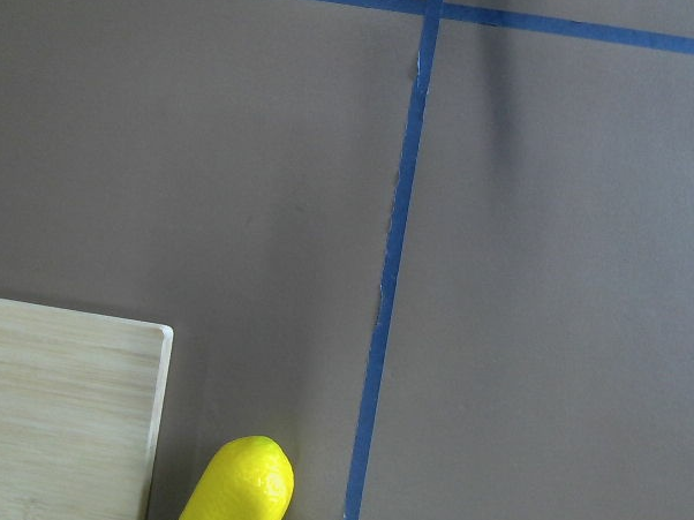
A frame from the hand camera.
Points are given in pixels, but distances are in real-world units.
Find the distance between the spot at pixel x=234, y=461 and the spot at pixel x=351, y=170. Write numbers in words. Answer: seven inches
Find the distance between the spot at pixel x=374, y=1 and the spot at pixel x=151, y=65. Write numbers in words. Answer: six inches
Find the distance between the spot at pixel x=386, y=399 and the spot at pixel x=678, y=286. Write numbers in words. Answer: eight inches
I need to know which is nearer the camera, the spot at pixel x=151, y=65 or the spot at pixel x=234, y=461. Answer: the spot at pixel x=234, y=461
Camera distance of the spot at pixel x=386, y=399? Write numbers in words. Answer: thirteen inches
Report the depth value at the spot at pixel x=678, y=286. Write numbers in words. Answer: thirteen inches
What distance is the spot at pixel x=374, y=1 from the camera at? Write numbers in words. Answer: fourteen inches
camera to the spot at pixel x=351, y=170 distance pls
Write numbers in words. Answer: thirteen inches
